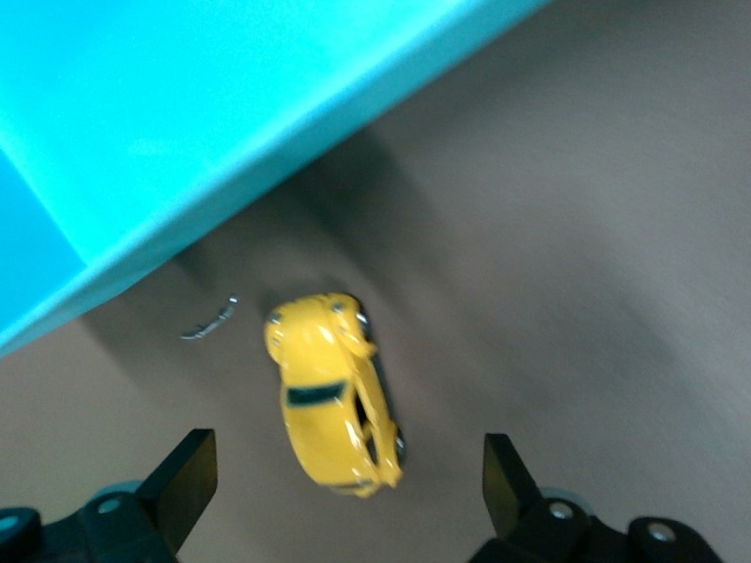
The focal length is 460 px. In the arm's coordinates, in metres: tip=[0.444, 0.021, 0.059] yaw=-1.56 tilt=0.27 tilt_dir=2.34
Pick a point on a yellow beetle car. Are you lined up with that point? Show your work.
Yellow beetle car: at (347, 442)
Going straight down, the gripper lands at: (382, 379)
Gap right in the image ≈ -0.012 m
Gap up in the image ≈ -0.021 m
Image right, in the arm's axes = (cos(yaw), sin(yaw)) = (cos(-1.56), sin(-1.56)) = (0.011, -1.000)
Image up, in the arm's axes = (-sin(yaw), cos(yaw)) = (1.000, 0.011)
Move = gap right * image right + gap up * image up = -0.012 * (0.011, -1.000) + (-0.021) * (1.000, 0.011) = (-0.021, 0.012) m
Target = tip + move = (0.444, 0.021) + (-0.021, 0.012) = (0.423, 0.033) m
Distance to move = sqrt((-0.021)^2 + 0.012^2) = 0.024 m
Lined up (within 0.02 m)? 0.024 >= 0.02, so no
